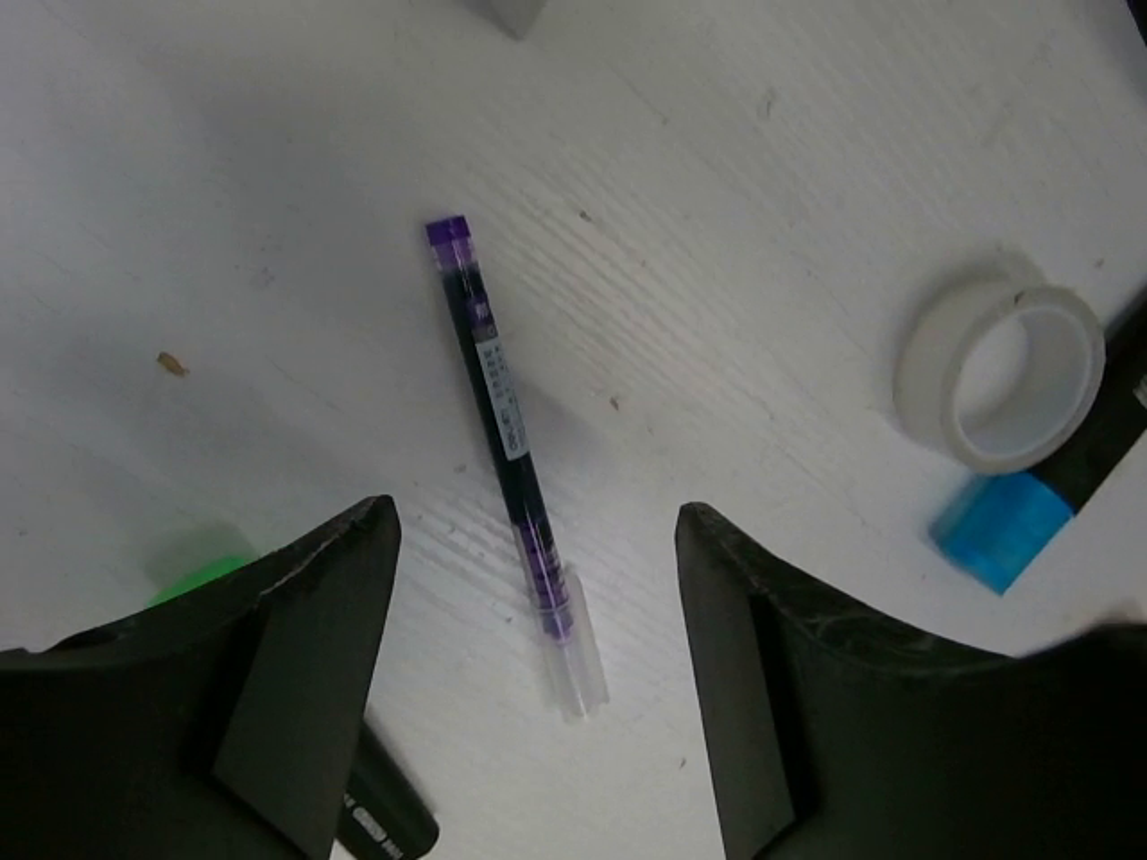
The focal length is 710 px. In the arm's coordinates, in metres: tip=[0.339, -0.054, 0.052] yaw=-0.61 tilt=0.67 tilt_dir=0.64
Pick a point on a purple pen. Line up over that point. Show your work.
Purple pen: pixel (556, 590)
Where the gripper would land: (510, 473)
Error right in the picture ≈ 0.012 m
Error up in the picture ≈ -0.035 m
Picture right, in the arm's axes = (cos(yaw), sin(yaw)) = (cos(-0.61), sin(-0.61)) = (0.820, -0.573)
Picture up, in the arm's axes = (-sin(yaw), cos(yaw)) = (0.573, 0.820)
Move = error right × picture right + error up × picture up = 0.012 × (0.820, -0.573) + (-0.035) × (0.573, 0.820) = (-0.010, -0.036) m
Goal = tip + move = (0.339, -0.054) + (-0.010, -0.036) = (0.329, -0.090) m
Distance to move = √((-0.010)² + (-0.036)²) = 0.037 m
Already lined up (within 0.02 m)? 0.037 ≥ 0.02, so no
